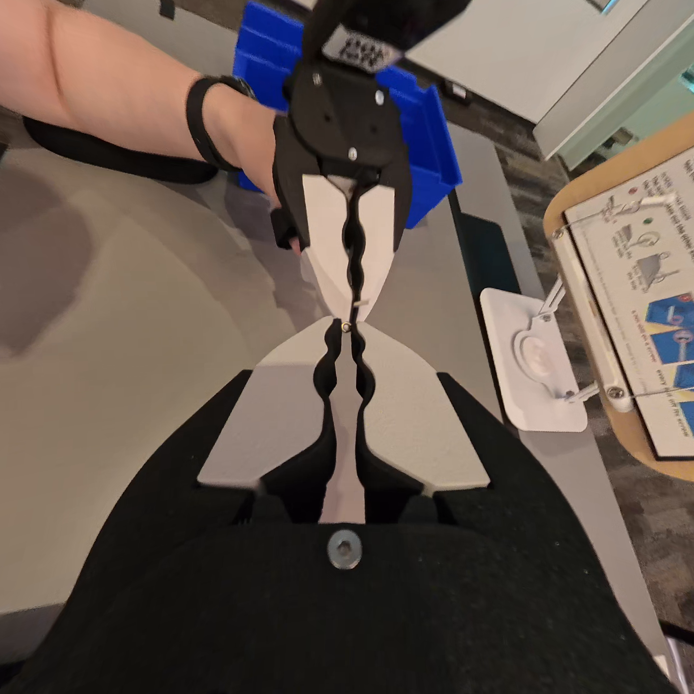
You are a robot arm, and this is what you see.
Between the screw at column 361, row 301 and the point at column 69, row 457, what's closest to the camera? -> The screw at column 361, row 301
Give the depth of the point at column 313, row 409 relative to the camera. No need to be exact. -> 3 in
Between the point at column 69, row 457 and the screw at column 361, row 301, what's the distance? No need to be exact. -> 10 in
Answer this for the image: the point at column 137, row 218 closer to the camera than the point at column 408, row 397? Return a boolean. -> False
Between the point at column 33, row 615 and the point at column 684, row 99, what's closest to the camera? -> The point at column 33, row 615
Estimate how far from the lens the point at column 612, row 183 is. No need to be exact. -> 13 in
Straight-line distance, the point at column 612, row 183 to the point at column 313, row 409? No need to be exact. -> 18 in
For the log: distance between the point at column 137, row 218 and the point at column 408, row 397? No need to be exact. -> 15 in
